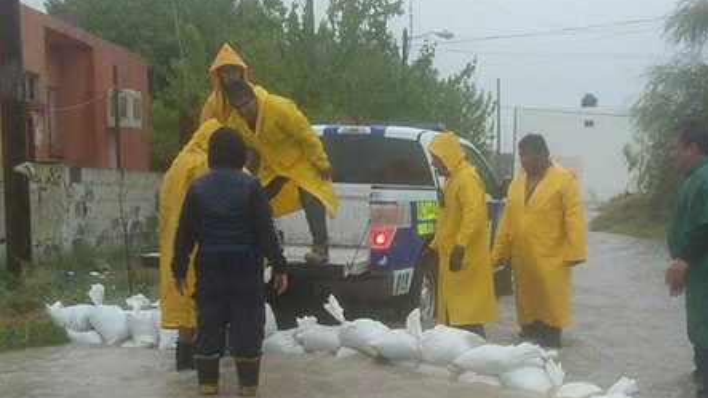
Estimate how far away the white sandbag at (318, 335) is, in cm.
1000.8
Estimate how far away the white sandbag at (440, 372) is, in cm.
913.3
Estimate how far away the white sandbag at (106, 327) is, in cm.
1053.1
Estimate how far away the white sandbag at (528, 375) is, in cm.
864.8
